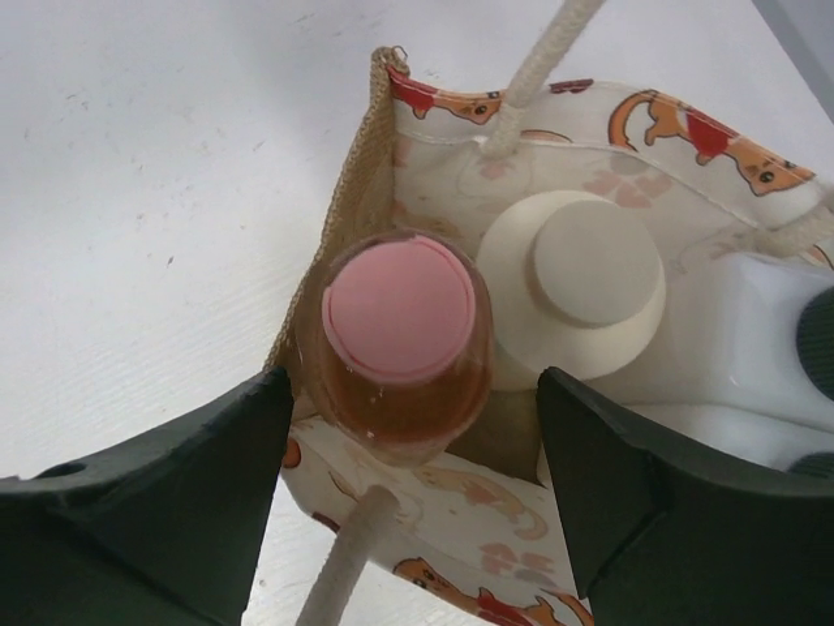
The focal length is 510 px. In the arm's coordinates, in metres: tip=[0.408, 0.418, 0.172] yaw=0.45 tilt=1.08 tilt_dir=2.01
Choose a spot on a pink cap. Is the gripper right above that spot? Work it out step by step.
Pink cap: pixel (398, 326)
Spot straight below the gripper: (414, 376)
Gap right in the picture ~ -0.004 m
Gap up in the picture ~ 0.005 m
Picture right, in the arm's axes = (cos(yaw), sin(yaw)) = (cos(0.45), sin(0.45)) = (0.900, 0.435)
Picture up, in the arm's axes = (-sin(yaw), cos(yaw)) = (-0.435, 0.900)
Move = gap right * picture right + gap up * picture up = -0.004 * (0.900, 0.435) + 0.005 * (-0.435, 0.900) = (-0.006, 0.003) m
Goal = tip + move = (0.408, 0.418) + (-0.006, 0.003) = (0.402, 0.421) m
Distance to move = sqrt((-0.006)**2 + 0.003**2) = 0.007 m
Lined up (within 0.02 m)? 0.007 < 0.02, so yes
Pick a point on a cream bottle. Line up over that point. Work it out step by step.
Cream bottle: pixel (574, 281)
Spot straight below the gripper: (414, 376)
Gap right in the picture ~ 0.047 m
Gap up in the picture ~ 0.028 m
Picture right, in the arm's axes = (cos(yaw), sin(yaw)) = (cos(0.45), sin(0.45)) = (0.900, 0.435)
Picture up, in the arm's axes = (-sin(yaw), cos(yaw)) = (-0.435, 0.900)
Move = gap right * picture right + gap up * picture up = 0.047 * (0.900, 0.435) + 0.028 * (-0.435, 0.900) = (0.030, 0.046) m
Goal = tip + move = (0.408, 0.418) + (0.030, 0.046) = (0.438, 0.464) m
Distance to move = sqrt(0.030**2 + 0.046**2) = 0.055 m
Already lined up (within 0.02 m)? 0.055 >= 0.02, so no
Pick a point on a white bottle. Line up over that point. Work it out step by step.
White bottle: pixel (743, 352)
Spot straight below the gripper: (414, 376)
Gap right in the picture ~ 0.091 m
Gap up in the picture ~ 0.006 m
Picture right, in the arm's axes = (cos(yaw), sin(yaw)) = (cos(0.45), sin(0.45)) = (0.900, 0.435)
Picture up, in the arm's axes = (-sin(yaw), cos(yaw)) = (-0.435, 0.900)
Move = gap right * picture right + gap up * picture up = 0.091 * (0.900, 0.435) + 0.006 * (-0.435, 0.900) = (0.079, 0.045) m
Goal = tip + move = (0.408, 0.418) + (0.079, 0.045) = (0.487, 0.463) m
Distance to move = sqrt(0.079**2 + 0.045**2) = 0.091 m
Already lined up (within 0.02 m)? 0.091 >= 0.02, so no
